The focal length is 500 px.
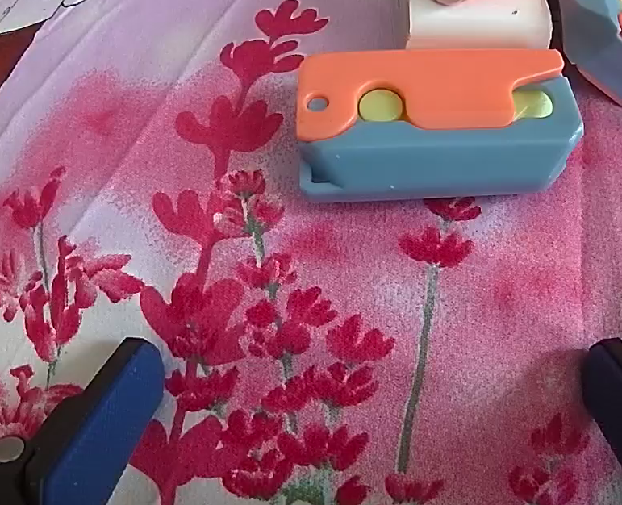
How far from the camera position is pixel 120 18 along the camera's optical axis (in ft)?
0.524

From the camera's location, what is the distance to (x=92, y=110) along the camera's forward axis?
143mm

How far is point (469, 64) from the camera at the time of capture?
11.0 cm

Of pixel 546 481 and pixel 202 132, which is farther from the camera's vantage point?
pixel 202 132

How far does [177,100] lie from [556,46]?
0.113 m

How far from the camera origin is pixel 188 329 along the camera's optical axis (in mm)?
112

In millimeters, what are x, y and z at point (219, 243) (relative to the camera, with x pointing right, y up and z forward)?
(-22, 2, 119)

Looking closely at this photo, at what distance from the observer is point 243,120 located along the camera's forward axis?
133 mm

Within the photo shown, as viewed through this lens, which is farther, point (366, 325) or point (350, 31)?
point (350, 31)

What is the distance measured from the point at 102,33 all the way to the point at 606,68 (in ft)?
0.550

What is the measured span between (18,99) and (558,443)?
193mm

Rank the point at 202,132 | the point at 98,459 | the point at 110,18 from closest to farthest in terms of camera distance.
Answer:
the point at 98,459, the point at 202,132, the point at 110,18

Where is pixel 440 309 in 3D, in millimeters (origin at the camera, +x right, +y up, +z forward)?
(28, -13, 106)

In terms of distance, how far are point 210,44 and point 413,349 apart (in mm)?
111

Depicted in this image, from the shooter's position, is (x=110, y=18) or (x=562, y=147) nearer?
(x=562, y=147)

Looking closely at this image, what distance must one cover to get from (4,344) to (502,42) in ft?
0.518

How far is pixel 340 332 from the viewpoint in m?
0.107

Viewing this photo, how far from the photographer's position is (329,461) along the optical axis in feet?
0.316

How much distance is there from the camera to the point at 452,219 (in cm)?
11.4

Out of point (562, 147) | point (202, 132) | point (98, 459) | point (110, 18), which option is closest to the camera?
point (98, 459)

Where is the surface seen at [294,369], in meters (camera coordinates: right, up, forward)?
(-0.004, -0.025, 0.105)

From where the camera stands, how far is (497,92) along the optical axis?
4.19 inches

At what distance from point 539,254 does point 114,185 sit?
11.2cm
